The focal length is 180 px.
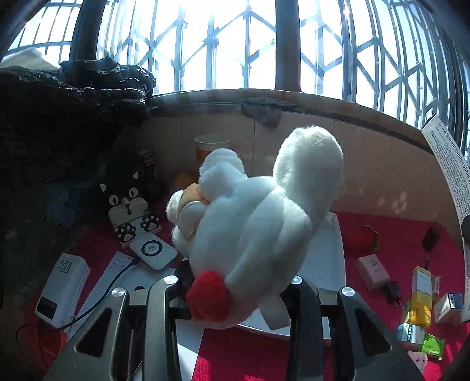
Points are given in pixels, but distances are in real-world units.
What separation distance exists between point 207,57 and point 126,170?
0.497 meters

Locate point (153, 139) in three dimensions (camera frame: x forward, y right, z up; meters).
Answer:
(0.477, -0.231, 0.174)

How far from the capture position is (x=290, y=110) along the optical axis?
1.271 feet

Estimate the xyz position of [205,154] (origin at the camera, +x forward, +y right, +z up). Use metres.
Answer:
(0.390, -0.061, 0.100)

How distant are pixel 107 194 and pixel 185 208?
0.368 m

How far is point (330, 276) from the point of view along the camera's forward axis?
10.75 inches

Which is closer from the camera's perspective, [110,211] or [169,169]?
[110,211]

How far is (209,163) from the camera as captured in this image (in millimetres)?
94

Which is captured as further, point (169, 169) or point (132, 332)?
point (169, 169)

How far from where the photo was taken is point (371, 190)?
0.413m

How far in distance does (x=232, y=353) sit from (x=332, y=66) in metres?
0.773

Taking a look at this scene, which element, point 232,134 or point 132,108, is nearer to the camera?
point 132,108

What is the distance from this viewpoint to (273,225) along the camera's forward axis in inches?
2.15

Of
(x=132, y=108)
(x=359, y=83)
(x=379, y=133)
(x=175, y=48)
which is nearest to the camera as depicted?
(x=132, y=108)

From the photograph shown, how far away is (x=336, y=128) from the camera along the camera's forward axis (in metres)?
0.368

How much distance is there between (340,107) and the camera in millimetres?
367

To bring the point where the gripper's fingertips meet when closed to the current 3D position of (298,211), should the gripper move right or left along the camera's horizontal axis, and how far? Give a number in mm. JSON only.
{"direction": "right", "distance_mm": 21}

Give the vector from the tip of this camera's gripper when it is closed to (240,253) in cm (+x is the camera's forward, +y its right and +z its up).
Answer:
(-7.3, 0.3, 1.7)

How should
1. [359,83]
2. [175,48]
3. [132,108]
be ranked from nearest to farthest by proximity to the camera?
1. [132,108]
2. [359,83]
3. [175,48]

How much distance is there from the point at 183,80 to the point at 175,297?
0.722 meters

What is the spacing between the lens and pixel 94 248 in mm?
298

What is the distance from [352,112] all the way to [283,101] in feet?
0.641

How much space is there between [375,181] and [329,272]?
0.319 meters

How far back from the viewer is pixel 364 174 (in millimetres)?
399

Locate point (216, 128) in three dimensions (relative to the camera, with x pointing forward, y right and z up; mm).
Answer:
(433, -39, 179)

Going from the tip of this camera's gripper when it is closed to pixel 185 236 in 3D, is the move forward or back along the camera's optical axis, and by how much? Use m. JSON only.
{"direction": "back", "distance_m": 0.052}

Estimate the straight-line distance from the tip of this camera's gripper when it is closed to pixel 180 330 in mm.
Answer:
178
